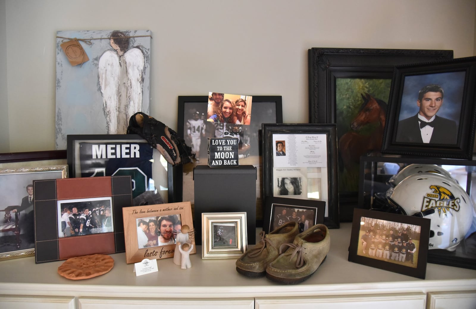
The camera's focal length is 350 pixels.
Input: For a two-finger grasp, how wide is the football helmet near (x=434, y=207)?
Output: 0.249 meters
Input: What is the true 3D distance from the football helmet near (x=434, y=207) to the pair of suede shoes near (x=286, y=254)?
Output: 0.467 meters
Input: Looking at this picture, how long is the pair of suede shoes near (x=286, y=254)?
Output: 0.281 meters
